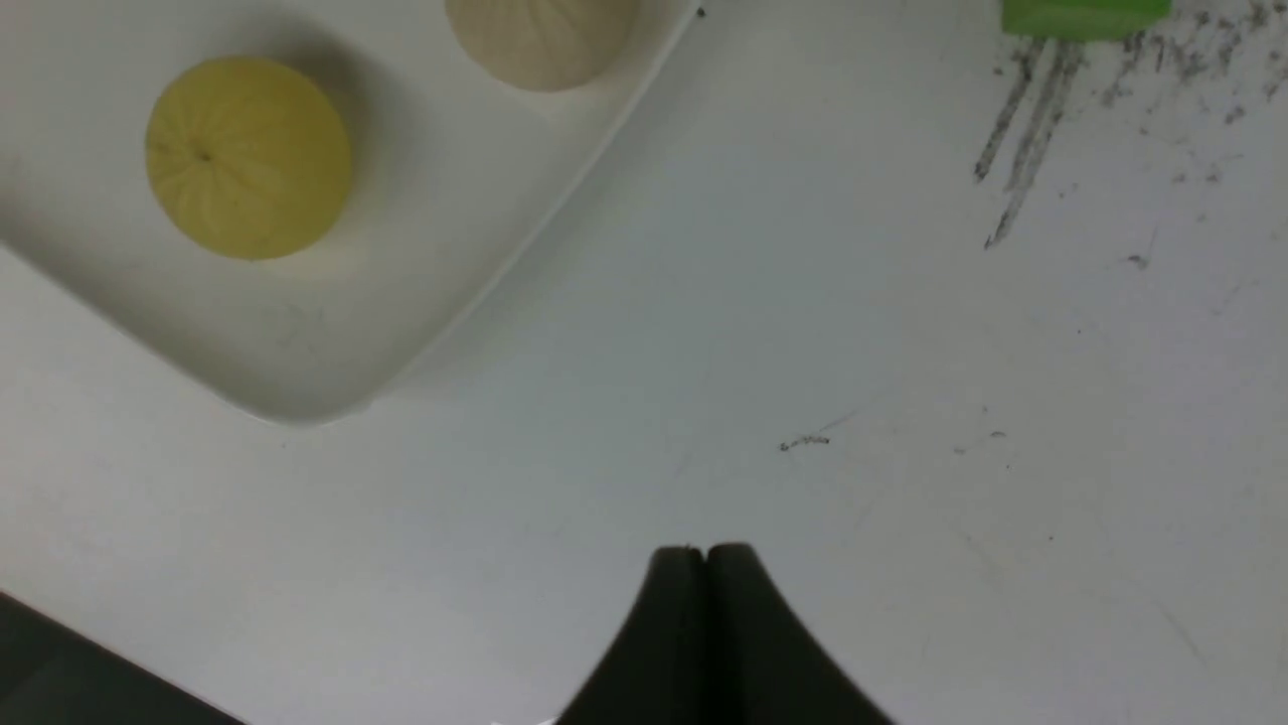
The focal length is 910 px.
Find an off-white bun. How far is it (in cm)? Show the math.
Position in the image: (543, 43)
Edges: (462, 45), (623, 45)
Apparent span = 623 - 462 = 161 px
Real span ≈ 4.4 cm
Depth = focal length * real span / apparent span = 910 * 4.4 / 161 = 24.9 cm
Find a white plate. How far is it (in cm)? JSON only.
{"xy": [302, 328], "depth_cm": 29.0}
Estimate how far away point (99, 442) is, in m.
0.301
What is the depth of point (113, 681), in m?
0.315
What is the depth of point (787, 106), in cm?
27.4
